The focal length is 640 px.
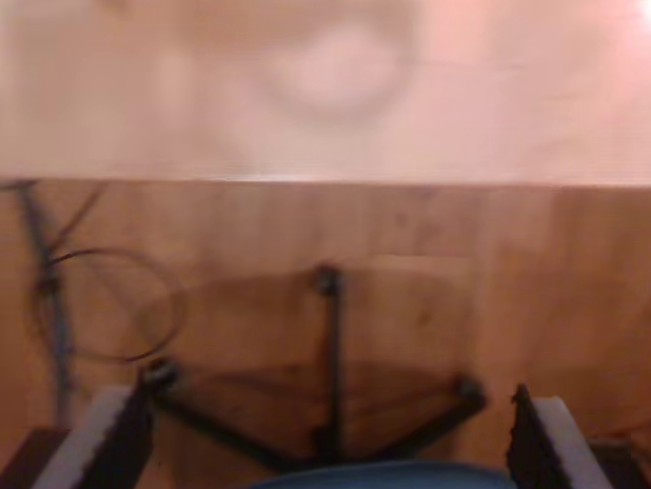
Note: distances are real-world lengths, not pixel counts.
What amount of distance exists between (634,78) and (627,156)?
0.033 m

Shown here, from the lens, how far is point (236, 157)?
0.262 m

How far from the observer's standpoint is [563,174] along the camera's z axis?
0.897 feet

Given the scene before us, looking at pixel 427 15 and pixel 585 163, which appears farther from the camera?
pixel 585 163

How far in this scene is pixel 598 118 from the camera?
26.5 centimetres

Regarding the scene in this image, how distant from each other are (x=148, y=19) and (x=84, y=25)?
23 mm

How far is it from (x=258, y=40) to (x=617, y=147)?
6.12 inches

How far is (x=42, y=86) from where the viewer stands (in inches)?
9.70

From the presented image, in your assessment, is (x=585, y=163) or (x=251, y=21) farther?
(x=585, y=163)

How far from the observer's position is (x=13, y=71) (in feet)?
0.799

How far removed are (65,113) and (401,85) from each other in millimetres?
131

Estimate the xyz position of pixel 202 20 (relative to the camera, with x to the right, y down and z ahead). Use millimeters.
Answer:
(-46, -83, 240)

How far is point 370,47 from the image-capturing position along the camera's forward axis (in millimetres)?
250

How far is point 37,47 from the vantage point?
24.1 centimetres

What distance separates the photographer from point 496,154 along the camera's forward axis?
0.882 ft

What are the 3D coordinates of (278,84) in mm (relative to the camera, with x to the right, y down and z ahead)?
(-18, -63, 253)

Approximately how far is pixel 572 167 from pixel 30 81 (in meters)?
0.220

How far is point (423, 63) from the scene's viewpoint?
253 millimetres

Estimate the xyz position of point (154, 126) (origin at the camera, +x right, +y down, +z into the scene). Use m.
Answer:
(-0.067, -0.046, 0.255)

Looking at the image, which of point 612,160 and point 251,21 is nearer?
point 251,21

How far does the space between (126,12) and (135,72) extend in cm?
2.2
